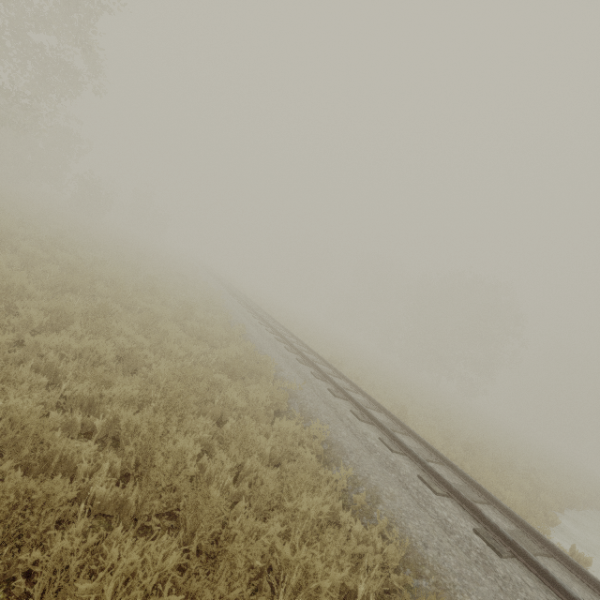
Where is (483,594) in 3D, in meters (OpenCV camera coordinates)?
(2.34, 3.76, 3.82)

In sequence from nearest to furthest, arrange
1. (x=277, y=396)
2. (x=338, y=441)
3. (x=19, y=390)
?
(x=19, y=390), (x=338, y=441), (x=277, y=396)

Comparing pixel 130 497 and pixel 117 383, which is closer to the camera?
pixel 130 497

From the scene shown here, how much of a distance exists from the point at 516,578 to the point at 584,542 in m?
10.1

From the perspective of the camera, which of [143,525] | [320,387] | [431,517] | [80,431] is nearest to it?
[143,525]

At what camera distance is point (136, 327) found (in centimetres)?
722

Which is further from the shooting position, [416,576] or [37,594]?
[416,576]

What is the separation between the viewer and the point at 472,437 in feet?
52.1

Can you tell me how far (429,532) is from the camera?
4.61 meters

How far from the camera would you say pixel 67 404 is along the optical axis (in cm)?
404

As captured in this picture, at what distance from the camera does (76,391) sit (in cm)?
391

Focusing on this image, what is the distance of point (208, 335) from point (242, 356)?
1246mm

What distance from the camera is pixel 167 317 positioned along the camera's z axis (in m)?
9.14

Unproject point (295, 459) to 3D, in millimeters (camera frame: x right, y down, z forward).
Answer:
(-75, 2856, 5359)

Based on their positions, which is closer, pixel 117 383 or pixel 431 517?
pixel 117 383

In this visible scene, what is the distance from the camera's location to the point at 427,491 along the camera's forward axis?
5.67 m

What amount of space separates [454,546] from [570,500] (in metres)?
14.3

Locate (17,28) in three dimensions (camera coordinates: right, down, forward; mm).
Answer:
(-13014, -12496, 13812)

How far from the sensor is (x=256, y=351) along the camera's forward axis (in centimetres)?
978
